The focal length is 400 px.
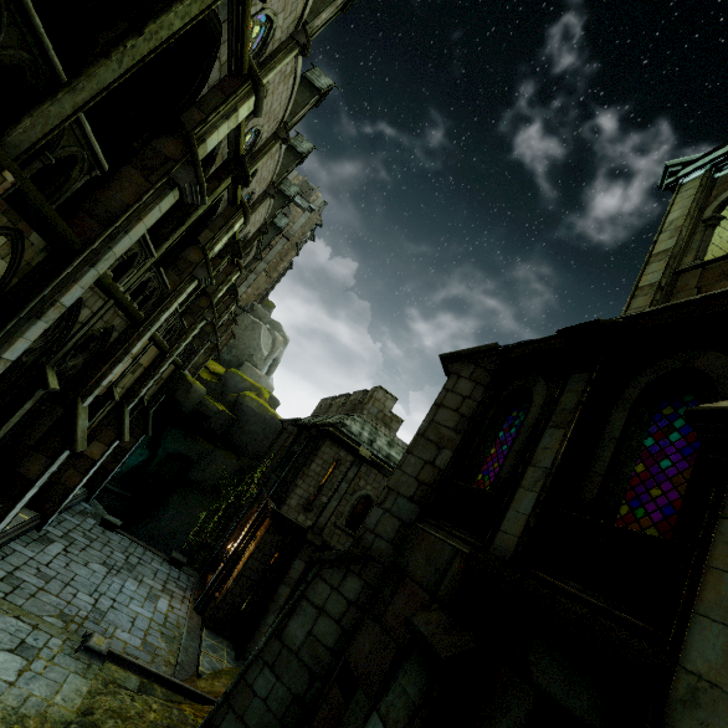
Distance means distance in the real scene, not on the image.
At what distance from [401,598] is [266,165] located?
1010 inches

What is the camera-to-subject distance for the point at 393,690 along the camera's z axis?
13.5 ft

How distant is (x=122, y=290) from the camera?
10.5 meters

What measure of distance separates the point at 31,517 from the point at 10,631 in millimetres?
9994

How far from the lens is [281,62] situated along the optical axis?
16.4 metres

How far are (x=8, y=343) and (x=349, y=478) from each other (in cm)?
1435

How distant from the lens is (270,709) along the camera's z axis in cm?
576

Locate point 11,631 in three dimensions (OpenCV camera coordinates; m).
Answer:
(-6.96, 5.30, 8.13)

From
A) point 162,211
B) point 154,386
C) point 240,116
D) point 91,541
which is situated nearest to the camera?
point 162,211

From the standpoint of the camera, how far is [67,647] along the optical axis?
8610 mm

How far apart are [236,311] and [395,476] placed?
36860 mm

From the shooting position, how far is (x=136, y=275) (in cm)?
1097

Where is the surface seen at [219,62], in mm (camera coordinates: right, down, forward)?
(-3068, -6409, 8527)

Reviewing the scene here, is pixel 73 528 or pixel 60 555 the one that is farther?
pixel 73 528

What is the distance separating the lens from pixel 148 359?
17.9 metres

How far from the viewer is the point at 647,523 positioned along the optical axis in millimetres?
7172

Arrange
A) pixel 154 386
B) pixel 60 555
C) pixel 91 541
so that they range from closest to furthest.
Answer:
1. pixel 60 555
2. pixel 91 541
3. pixel 154 386

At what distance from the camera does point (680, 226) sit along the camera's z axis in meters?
7.31

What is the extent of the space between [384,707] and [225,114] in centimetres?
1090

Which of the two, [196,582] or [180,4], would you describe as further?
[196,582]

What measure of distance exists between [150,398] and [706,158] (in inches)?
1022

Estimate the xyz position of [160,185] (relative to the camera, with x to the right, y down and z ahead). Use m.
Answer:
(-4.19, -3.68, 8.34)

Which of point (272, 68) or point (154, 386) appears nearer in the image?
point (272, 68)
